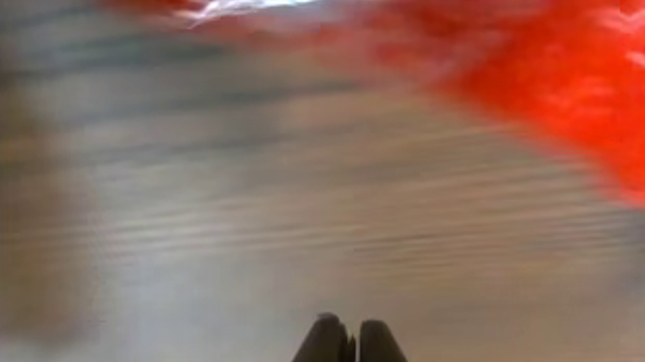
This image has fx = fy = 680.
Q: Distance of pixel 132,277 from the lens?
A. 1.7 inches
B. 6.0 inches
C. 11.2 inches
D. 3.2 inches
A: B
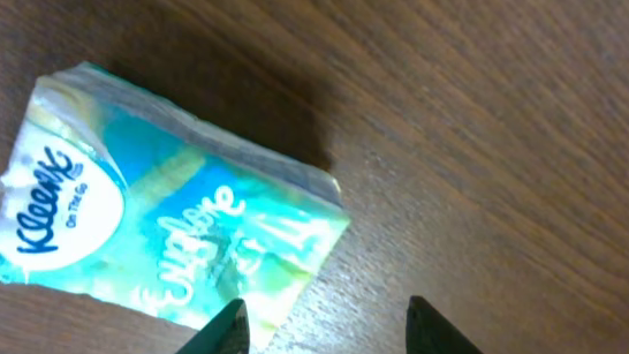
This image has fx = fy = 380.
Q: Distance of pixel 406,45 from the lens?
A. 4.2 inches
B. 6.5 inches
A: A
